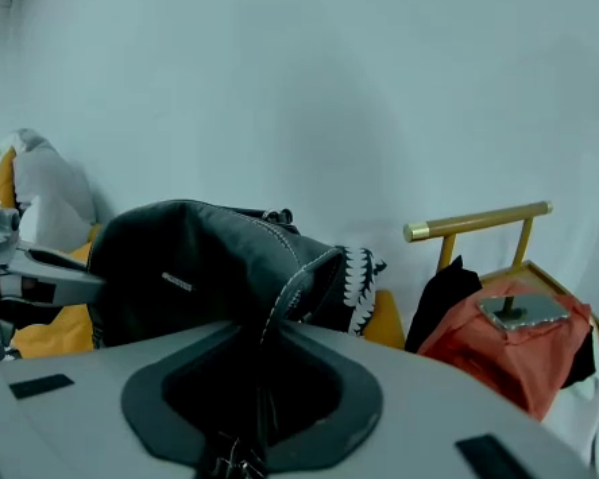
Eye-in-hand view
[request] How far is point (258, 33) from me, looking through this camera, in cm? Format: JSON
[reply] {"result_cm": 29.1}
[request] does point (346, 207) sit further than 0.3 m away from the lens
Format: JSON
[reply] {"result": true}
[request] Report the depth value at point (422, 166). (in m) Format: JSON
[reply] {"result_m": 0.382}
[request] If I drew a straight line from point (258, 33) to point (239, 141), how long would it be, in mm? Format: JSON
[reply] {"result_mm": 241}
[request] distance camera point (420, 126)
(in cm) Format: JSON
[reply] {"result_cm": 34.6}
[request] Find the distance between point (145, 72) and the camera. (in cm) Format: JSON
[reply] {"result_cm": 33.4}
